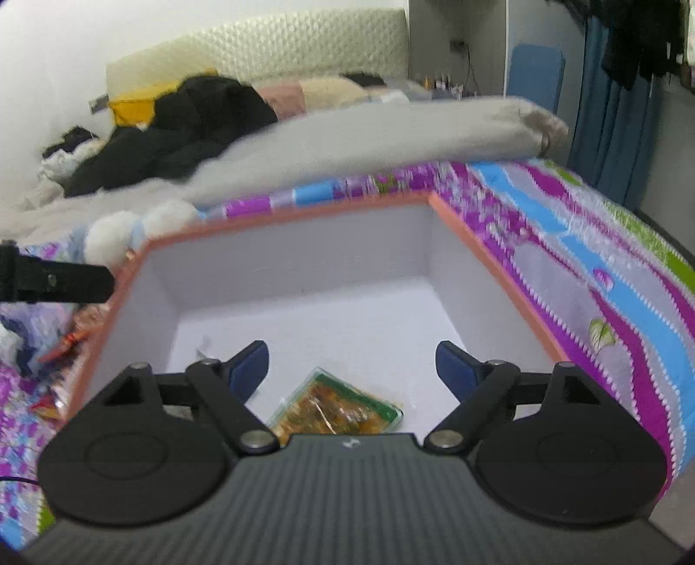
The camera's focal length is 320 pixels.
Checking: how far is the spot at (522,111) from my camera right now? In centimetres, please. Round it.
Roughly 73 centimetres

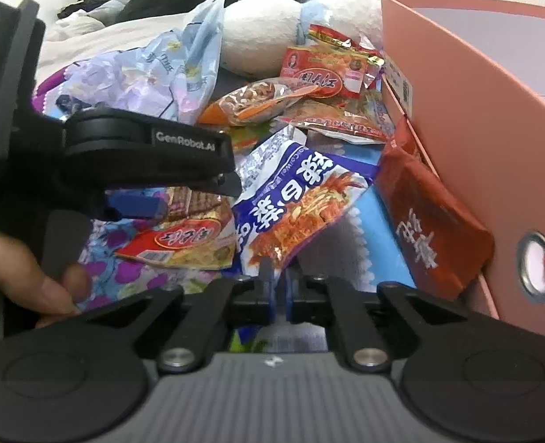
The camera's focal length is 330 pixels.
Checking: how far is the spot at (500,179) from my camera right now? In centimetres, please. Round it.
Roughly 11 centimetres

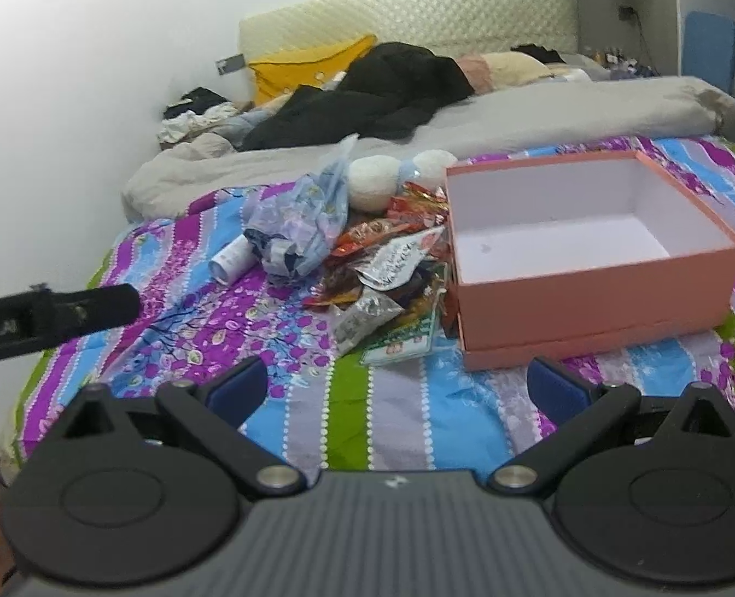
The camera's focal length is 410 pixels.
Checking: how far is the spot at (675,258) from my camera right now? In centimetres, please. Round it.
Roughly 31 centimetres

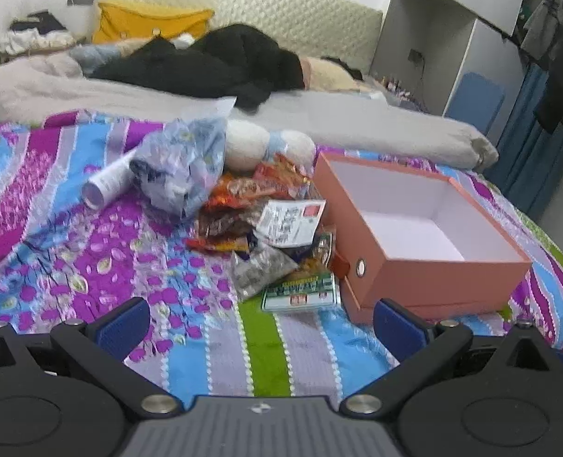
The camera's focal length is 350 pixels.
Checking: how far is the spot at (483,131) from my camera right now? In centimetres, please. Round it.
Roughly 176 centimetres

